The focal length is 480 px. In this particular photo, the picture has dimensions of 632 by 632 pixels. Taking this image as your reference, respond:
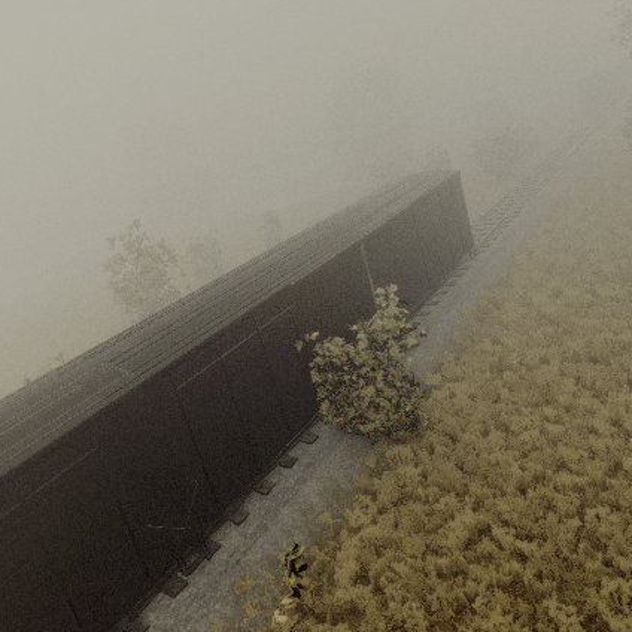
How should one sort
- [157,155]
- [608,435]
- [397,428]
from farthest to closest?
[157,155], [397,428], [608,435]

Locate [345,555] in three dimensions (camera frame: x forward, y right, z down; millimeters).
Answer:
(11338, 509, 5076)

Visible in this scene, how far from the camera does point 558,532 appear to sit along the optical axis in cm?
1079

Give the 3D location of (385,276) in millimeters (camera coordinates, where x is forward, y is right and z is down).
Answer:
(16521, 2226, -1435)

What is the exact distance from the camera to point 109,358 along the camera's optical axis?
9.98 metres

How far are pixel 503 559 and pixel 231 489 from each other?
5609mm

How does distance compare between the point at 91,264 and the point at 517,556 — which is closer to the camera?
the point at 517,556

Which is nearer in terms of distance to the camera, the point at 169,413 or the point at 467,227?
the point at 169,413

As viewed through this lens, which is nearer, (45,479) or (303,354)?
(45,479)

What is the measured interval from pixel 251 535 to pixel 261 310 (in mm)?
5220

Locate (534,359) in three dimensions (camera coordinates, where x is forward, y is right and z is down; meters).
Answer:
(16.20, 6.61, 1.20)

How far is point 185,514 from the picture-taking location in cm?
1008

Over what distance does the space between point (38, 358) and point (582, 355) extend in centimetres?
2813

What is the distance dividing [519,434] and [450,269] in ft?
28.9

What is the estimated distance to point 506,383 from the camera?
16123 millimetres

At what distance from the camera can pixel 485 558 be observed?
35.9 feet

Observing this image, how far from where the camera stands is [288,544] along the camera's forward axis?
11.5m

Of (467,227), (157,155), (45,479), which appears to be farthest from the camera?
(157,155)

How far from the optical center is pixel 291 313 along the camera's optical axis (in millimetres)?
12626

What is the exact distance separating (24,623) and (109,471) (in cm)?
238

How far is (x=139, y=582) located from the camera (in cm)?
927
